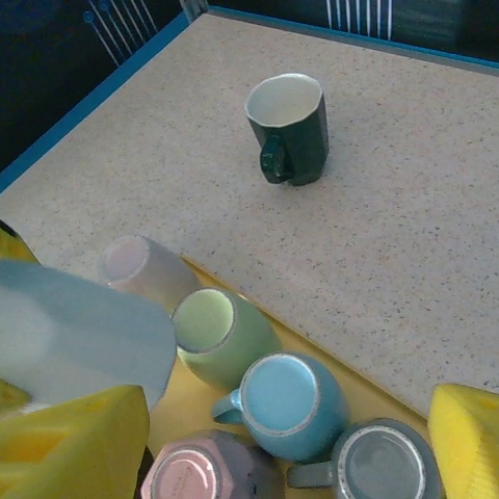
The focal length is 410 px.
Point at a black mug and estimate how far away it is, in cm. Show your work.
Location: (285, 106)
Edge pixels: (277, 76), (306, 183)
Span in the image = sqrt((306 - 277)^2 + (183 - 76)^2) = 111 px
True span: about 12.3 cm
Distance from the camera = focal length * true span / span in the image = 410 * 12.3 / 111 = 45.4 cm
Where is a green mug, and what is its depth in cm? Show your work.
Location: (222, 333)
Edge pixels: (185, 364), (252, 305)
Span in the image = sqrt((252 - 185)^2 + (364 - 305)^2) = 89 px
True span: about 7.2 cm
Distance from the camera = focal length * true span / span in the image = 410 * 7.2 / 89 = 33.2 cm
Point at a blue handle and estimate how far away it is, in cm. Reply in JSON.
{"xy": [228, 410], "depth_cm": 30.8}
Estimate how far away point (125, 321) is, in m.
0.24
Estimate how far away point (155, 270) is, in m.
0.38
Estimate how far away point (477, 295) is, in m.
0.39
